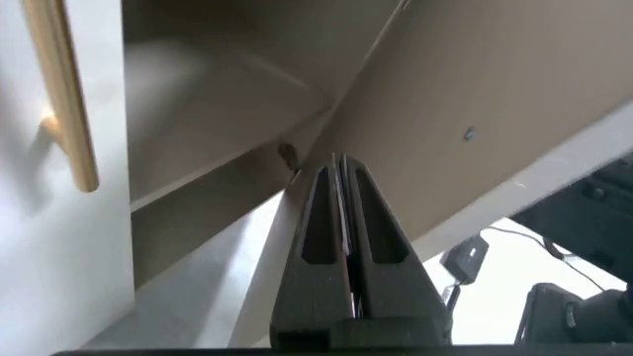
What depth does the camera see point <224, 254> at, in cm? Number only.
72.1
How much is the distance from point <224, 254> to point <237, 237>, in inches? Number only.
2.1
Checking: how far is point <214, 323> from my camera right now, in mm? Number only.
639
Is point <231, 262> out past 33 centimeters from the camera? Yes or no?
Yes
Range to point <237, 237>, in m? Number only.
0.757
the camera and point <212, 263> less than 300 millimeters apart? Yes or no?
No
